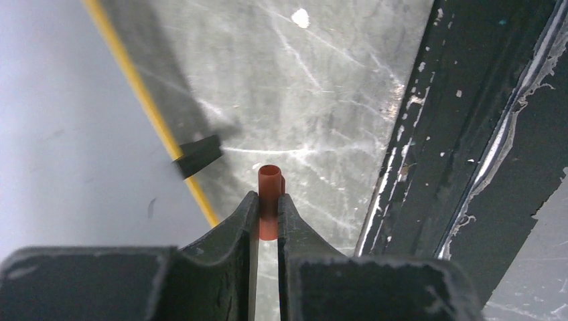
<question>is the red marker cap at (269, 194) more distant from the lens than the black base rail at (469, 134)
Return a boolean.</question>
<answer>False</answer>
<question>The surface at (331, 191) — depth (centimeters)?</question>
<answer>21.7 centimeters</answer>
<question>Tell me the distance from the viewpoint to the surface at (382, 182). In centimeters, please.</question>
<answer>21.0 centimeters</answer>
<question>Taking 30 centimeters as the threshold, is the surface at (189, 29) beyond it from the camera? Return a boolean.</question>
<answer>False</answer>
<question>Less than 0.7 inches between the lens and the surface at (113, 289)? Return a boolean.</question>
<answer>False</answer>
